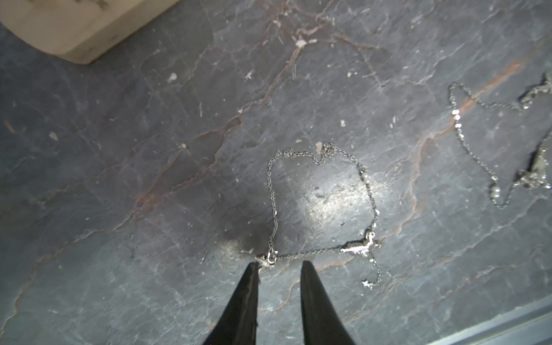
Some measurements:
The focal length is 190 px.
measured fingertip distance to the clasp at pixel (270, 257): 1.1 in.
